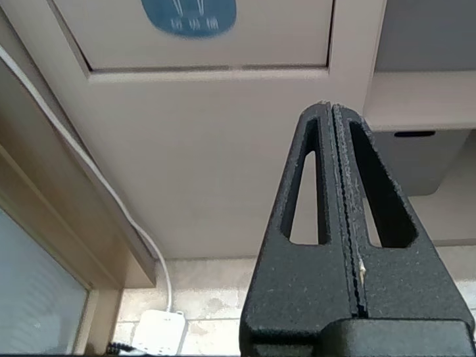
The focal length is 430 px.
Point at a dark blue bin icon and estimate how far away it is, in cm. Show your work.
Position in the image: (188, 0)
Edge pixels: (141, 0), (235, 0)
Apparent size = 235 - 141 = 94 px
Physical size ≈ 10.0 cm
Depth = focal length · physical size / apparent size = 430 · 10.0 / 94 = 45.7 cm
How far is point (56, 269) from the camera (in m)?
0.708
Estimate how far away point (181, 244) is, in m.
0.895
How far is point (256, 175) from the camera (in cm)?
71.4
